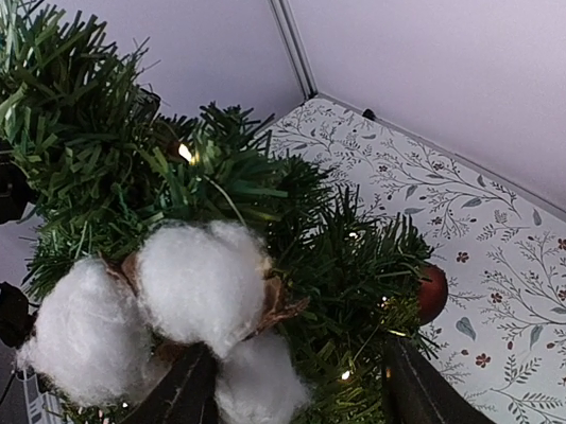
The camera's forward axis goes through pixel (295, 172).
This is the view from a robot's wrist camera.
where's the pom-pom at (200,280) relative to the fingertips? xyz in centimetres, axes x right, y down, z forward [-2.7, -2.3, 0.0]
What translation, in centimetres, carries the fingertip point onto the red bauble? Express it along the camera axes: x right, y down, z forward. [8.5, 2.3, 11.1]
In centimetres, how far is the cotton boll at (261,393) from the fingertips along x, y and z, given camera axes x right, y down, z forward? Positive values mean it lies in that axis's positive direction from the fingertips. [-1.1, 1.1, -0.3]
